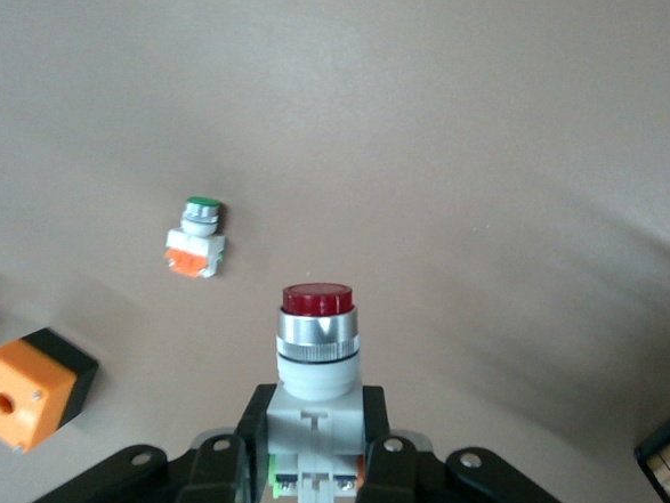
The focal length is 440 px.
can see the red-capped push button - Yes.
